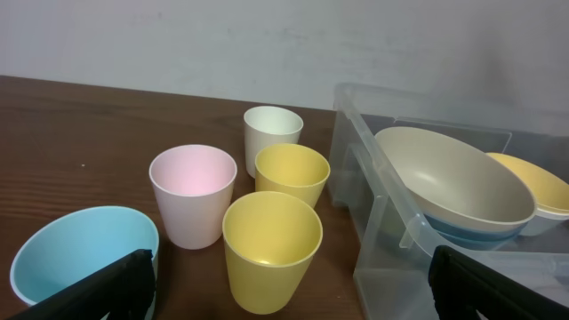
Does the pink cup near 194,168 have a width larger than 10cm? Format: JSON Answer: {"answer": false}
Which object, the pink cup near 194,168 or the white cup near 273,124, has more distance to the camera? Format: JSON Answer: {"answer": "white cup"}
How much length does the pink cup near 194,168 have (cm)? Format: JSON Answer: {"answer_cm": 10.1}
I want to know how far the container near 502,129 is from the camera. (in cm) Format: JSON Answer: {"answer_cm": 42.7}
